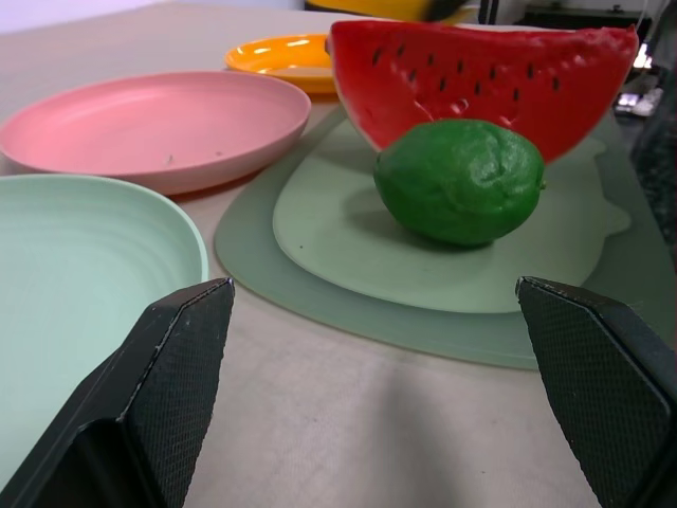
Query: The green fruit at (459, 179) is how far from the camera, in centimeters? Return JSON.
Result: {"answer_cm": 15.9}
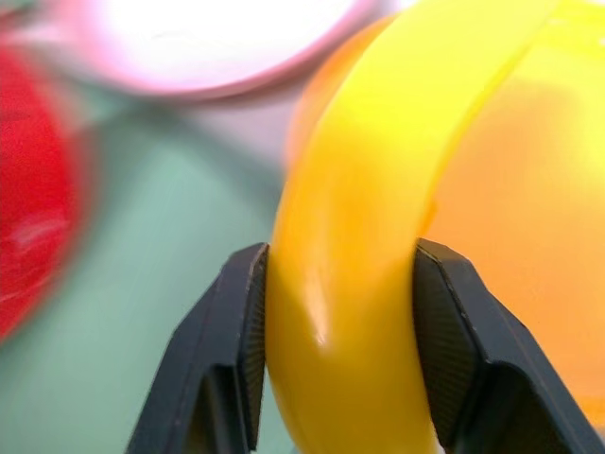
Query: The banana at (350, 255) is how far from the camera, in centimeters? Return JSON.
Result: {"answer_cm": 7.7}
